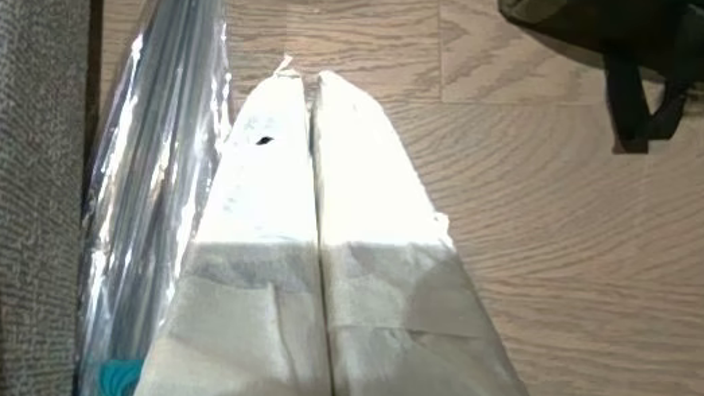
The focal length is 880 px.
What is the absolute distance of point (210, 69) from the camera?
25.88 inches

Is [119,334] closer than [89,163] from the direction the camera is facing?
Yes

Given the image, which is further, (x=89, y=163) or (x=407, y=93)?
(x=407, y=93)

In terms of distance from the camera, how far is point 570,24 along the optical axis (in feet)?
2.250

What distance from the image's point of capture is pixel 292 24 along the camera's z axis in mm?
692

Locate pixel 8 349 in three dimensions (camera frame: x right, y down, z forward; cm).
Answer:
(-15.1, 6.6, 36.7)

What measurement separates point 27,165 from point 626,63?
0.492 m

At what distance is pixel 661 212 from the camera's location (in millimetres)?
708

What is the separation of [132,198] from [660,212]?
0.401 meters

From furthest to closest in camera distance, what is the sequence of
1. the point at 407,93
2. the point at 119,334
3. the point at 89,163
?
the point at 407,93, the point at 89,163, the point at 119,334

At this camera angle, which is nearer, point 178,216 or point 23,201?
point 23,201

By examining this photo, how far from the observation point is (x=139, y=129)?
0.637m

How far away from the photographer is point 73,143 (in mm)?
503

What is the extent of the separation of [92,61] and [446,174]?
11.46 inches

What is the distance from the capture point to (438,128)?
69.5cm

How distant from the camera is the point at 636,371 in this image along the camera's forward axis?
689mm

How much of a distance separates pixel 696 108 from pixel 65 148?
0.497 m

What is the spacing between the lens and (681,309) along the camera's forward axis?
700 millimetres

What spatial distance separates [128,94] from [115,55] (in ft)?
0.141

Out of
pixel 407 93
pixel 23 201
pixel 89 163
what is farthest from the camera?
pixel 407 93

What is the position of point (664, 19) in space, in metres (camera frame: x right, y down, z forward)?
(0.209, -0.123, 0.626)

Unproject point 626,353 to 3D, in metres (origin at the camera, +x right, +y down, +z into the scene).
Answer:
(0.197, 0.114, 0.690)

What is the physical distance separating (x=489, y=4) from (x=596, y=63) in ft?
0.315
